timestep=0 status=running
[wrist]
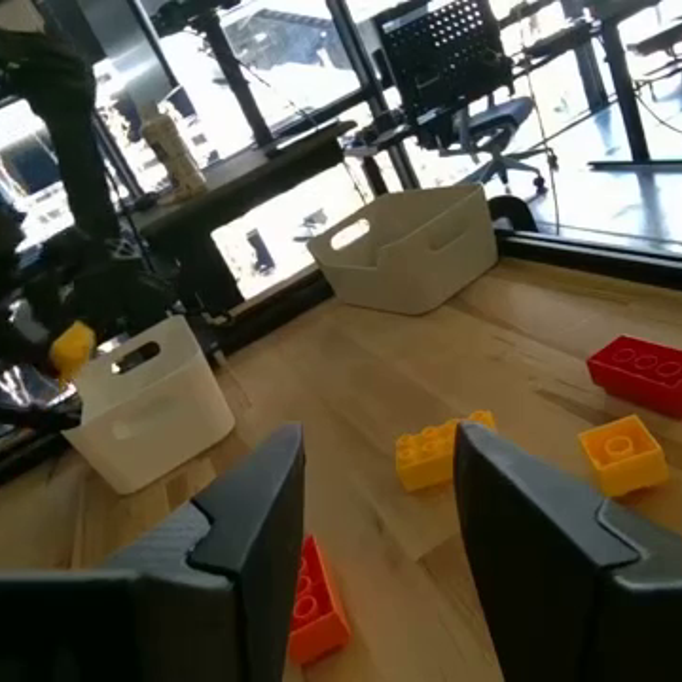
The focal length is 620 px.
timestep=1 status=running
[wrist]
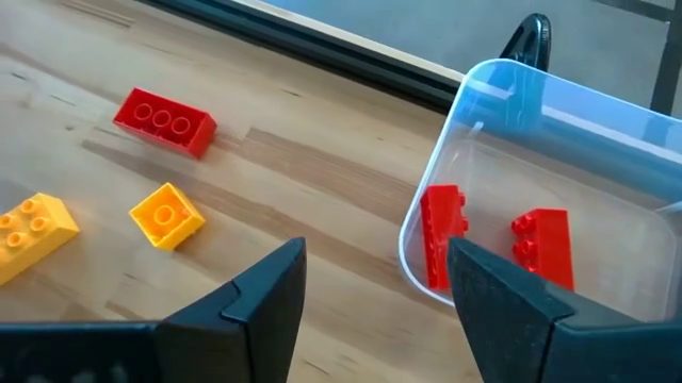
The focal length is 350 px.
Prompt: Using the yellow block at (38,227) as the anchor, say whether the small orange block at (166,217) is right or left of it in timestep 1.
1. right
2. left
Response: 1. right

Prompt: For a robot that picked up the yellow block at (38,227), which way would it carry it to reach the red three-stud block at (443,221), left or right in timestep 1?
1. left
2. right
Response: 2. right

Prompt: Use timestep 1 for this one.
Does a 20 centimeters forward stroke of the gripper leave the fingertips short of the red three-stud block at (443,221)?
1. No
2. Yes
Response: 1. No

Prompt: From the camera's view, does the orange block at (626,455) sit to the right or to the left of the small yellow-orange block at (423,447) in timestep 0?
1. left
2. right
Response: 2. right

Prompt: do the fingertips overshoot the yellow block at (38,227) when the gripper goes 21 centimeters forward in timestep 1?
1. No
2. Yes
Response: 2. Yes

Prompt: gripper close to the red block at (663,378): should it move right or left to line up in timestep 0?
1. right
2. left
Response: 1. right

